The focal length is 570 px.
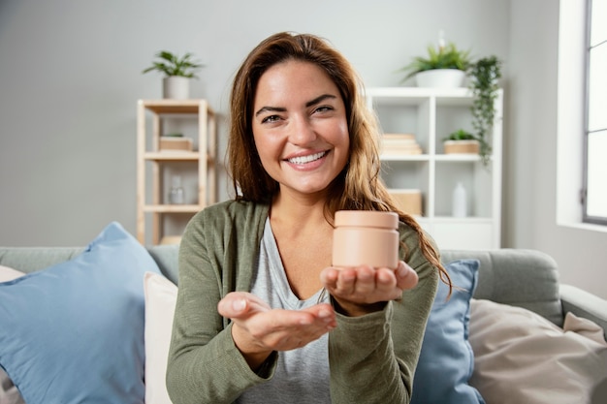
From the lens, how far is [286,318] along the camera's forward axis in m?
0.74

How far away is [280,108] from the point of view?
48.1 inches

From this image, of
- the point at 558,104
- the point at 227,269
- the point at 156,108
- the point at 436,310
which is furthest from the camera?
the point at 156,108

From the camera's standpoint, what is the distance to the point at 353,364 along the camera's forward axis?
90 cm

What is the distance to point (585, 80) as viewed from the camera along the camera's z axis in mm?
3127

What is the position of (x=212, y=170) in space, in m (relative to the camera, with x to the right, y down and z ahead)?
(-0.66, -0.23, 4.14)

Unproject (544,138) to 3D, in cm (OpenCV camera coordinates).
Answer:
(143, -38, 339)

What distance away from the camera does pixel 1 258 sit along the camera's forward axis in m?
1.84

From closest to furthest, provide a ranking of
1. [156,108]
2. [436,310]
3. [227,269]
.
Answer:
[227,269] → [436,310] → [156,108]

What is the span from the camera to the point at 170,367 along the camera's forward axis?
1099 mm

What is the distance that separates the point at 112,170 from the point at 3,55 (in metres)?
1.15

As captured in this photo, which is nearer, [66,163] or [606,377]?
[606,377]

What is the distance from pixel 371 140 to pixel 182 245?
1.63 ft

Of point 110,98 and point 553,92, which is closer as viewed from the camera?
point 553,92

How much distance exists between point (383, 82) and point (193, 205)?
5.32 feet

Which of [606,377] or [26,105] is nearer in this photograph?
[606,377]

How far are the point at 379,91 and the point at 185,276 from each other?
9.12 feet

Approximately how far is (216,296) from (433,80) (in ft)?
9.71

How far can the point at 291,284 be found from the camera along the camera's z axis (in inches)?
49.7

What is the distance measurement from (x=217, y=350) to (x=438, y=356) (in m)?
0.74

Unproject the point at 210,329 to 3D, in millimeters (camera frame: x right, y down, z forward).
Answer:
(-185, 256, 1142)

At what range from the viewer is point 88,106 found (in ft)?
13.7

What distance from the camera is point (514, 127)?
392 centimetres
